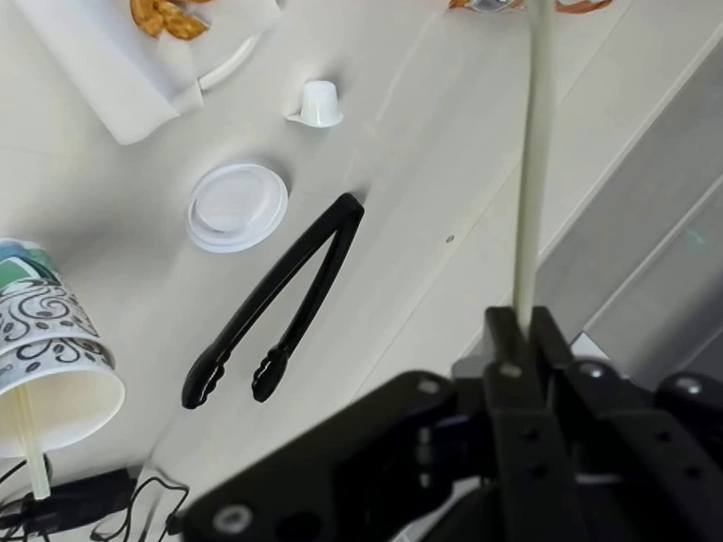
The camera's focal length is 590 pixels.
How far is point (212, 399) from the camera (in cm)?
73.0
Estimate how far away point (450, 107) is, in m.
0.610
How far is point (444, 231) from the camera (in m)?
0.780
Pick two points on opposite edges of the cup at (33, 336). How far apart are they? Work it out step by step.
Actual size ≈ 15.4 cm
Edge pixels: (17, 239), (52, 449)
Apparent size = √((52 − 17)² + (449 − 239)²) = 213 px
